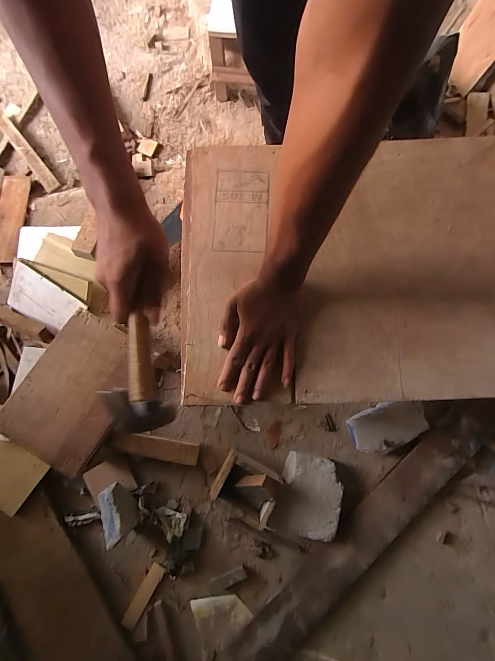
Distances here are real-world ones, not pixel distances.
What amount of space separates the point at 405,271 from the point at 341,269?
0.090 metres

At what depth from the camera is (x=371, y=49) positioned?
161 mm

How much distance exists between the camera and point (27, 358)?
0.922 metres

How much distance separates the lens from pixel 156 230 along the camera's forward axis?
327 millimetres

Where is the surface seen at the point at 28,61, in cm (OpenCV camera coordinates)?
(-18.8, -23.1, 27.2)

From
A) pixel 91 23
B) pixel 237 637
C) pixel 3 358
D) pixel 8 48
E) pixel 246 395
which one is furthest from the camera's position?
pixel 8 48

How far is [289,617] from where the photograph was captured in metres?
0.838

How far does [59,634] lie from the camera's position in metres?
0.794

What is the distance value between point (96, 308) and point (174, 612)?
2.854 ft

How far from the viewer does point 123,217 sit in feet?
1.014

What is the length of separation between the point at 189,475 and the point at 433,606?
75.7cm

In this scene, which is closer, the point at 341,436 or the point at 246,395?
the point at 246,395

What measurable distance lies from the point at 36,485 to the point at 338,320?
0.932m

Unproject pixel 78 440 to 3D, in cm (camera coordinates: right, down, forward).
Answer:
(-37.1, 24.1, 69.5)

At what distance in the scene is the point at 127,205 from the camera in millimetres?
312

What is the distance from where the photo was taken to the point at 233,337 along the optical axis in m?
0.428

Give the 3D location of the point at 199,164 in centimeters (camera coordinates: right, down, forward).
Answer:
(-7.3, -25.1, 48.1)

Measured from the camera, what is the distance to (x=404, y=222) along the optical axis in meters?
0.457

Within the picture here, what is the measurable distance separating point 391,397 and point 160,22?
1.555m

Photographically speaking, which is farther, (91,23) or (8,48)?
(8,48)

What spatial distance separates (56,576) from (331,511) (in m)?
0.761

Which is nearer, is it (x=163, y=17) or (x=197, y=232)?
(x=197, y=232)

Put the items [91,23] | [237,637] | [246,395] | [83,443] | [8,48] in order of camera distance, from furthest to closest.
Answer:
[8,48]
[237,637]
[83,443]
[246,395]
[91,23]
